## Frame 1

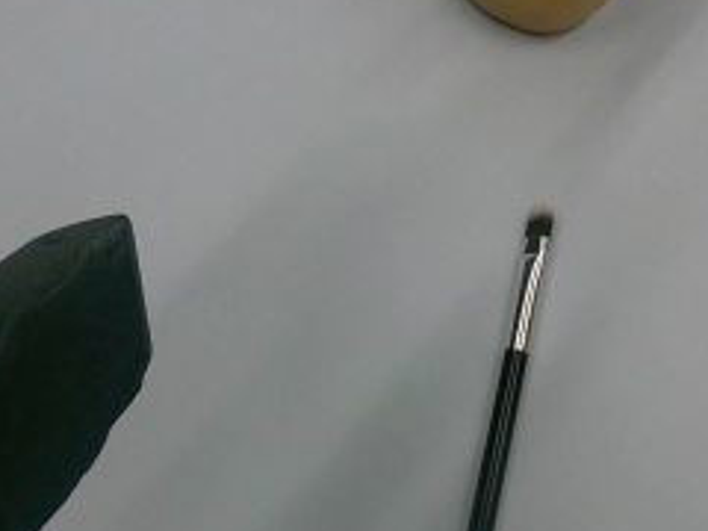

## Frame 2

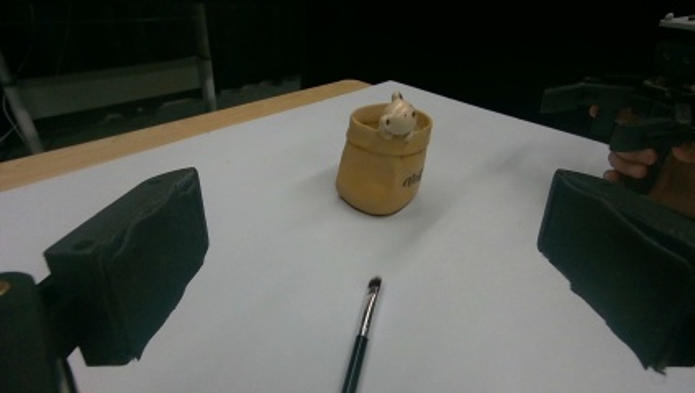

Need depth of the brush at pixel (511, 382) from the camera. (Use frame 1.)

It's about 7.9 inches away.

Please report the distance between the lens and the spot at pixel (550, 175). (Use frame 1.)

I'd say 8.9 inches.

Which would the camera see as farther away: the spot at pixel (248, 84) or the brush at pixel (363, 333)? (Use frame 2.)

It's the spot at pixel (248, 84).

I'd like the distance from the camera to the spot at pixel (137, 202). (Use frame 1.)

Somewhere near 9.4 inches.

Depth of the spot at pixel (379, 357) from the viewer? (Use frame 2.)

Estimated at 8.0 inches.

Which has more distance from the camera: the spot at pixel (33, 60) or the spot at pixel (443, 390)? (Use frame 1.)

That's the spot at pixel (33, 60).

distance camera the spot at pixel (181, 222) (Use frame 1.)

About 9.2 inches from the camera.

